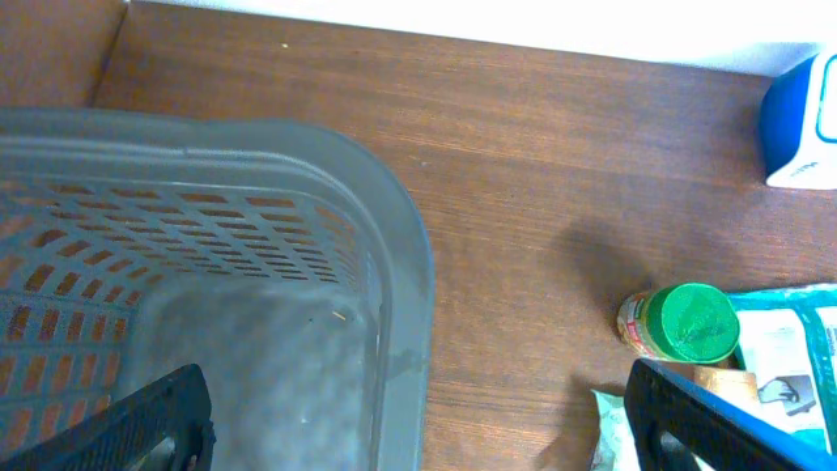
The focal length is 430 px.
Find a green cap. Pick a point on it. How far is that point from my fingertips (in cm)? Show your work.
Where the fingertips would meet: pixel (415, 386), depth ≈ 9.5 cm
Green cap: pixel (693, 319), depth ≈ 35.3 cm
Ahead = object depth − fingertip depth = 35.3 − 9.5 = 25.8 cm
Right of the fingertips ≈ 23.1 cm
Down from the fingertips ≈ 3.6 cm
Straight-line distance = √(ahead² + right² + down²) = √(25.8² + 23.1² + 3.6²) = 34.8 cm
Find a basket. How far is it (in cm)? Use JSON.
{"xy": [216, 246], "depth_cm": 30.6}
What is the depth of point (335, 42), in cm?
51.6
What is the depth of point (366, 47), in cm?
51.4
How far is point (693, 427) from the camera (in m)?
0.07
